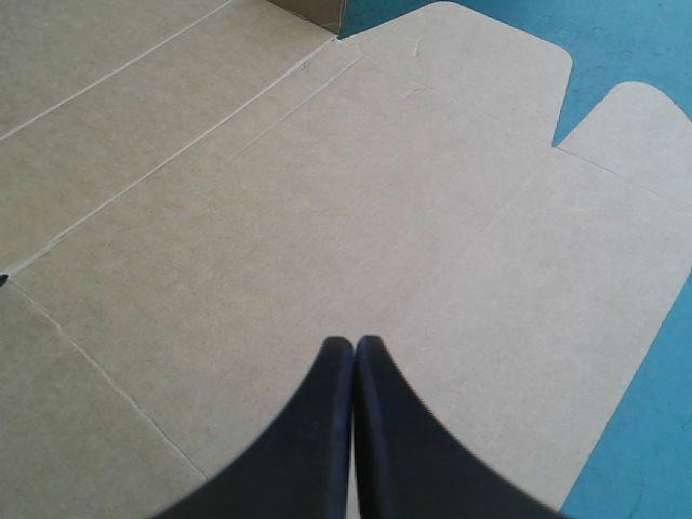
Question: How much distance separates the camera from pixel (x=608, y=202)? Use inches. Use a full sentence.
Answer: The distance from the camera to pixel (x=608, y=202) is 12.7 in.

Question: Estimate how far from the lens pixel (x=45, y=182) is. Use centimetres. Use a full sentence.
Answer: Pixel (x=45, y=182) has a depth from the camera of 32.6 cm.

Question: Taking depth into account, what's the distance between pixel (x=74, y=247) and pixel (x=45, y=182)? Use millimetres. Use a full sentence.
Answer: The segment joining pixel (x=74, y=247) and pixel (x=45, y=182) has a length of 56 mm.

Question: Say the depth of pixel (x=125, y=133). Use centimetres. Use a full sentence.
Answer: The estimated depth of pixel (x=125, y=133) from the camera is 35.1 cm.

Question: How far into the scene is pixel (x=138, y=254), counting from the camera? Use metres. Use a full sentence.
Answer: The estimated depth of pixel (x=138, y=254) from the camera is 0.297 m.

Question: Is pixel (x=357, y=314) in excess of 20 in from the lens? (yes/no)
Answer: No

